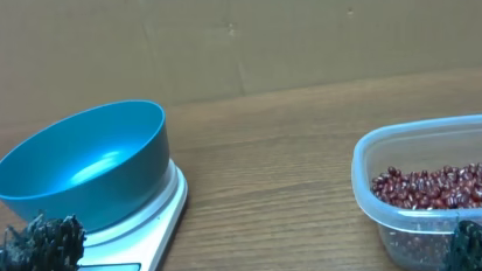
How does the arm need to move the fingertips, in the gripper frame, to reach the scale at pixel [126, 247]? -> Go 12.9 cm left, 19.1 cm down and 18.2 cm forward.
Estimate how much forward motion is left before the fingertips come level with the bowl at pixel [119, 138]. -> About 31.5 cm.
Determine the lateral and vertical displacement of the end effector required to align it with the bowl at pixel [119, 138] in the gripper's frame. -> In the gripper's frame, pointing the fingers straight at the bowl at pixel [119, 138] calls for a shift of 17.7 cm left and 15.6 cm down.
